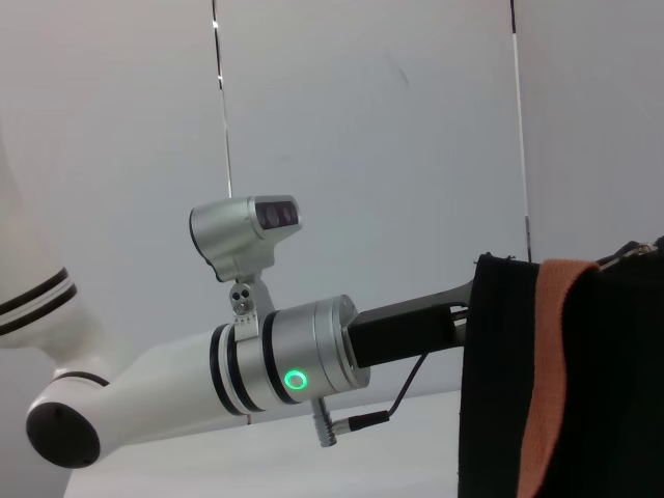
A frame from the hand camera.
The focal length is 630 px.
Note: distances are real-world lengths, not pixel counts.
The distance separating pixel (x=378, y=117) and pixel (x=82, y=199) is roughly 38.6 cm.
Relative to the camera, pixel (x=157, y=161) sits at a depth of 77.5 cm.
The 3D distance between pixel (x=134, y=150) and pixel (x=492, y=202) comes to 48.0 cm.
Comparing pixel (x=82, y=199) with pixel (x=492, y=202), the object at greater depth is pixel (x=492, y=202).
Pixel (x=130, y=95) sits 76.5 cm from the camera.
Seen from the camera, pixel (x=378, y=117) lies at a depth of 83.7 cm.
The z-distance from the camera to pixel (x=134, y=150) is 76.9 cm.
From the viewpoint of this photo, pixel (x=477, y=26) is 86.5 cm away.
